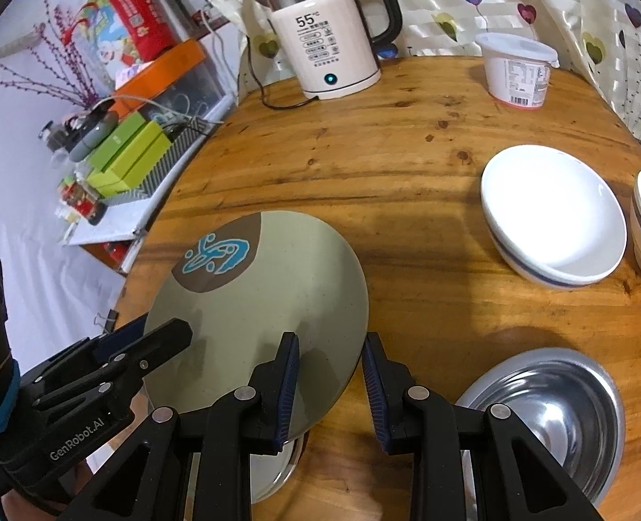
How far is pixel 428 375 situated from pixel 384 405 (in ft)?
0.342

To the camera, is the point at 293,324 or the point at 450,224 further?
the point at 450,224

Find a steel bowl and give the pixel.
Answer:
(551, 412)

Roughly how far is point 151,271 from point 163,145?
0.339 metres

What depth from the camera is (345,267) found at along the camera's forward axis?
135 mm

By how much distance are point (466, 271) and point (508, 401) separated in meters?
0.100

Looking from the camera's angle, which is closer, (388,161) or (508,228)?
(508,228)

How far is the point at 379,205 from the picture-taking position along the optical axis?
0.244 m

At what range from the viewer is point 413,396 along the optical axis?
0.072m

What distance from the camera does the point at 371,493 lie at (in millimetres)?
128

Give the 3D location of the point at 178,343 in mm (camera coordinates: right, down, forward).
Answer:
(-82, 47, 139)

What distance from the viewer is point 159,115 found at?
0.501 meters

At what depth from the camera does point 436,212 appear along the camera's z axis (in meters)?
0.220

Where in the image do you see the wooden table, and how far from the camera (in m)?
(418, 167), 0.254 m

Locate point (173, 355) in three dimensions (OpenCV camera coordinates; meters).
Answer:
(-0.085, 0.054, 0.136)

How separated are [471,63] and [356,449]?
1.930 feet

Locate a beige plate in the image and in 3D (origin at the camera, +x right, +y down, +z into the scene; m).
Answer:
[260, 304], at (-0.033, 0.024, 0.149)

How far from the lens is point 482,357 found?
0.150 meters

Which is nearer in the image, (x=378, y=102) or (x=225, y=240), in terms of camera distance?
(x=225, y=240)

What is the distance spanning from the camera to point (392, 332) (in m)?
0.183
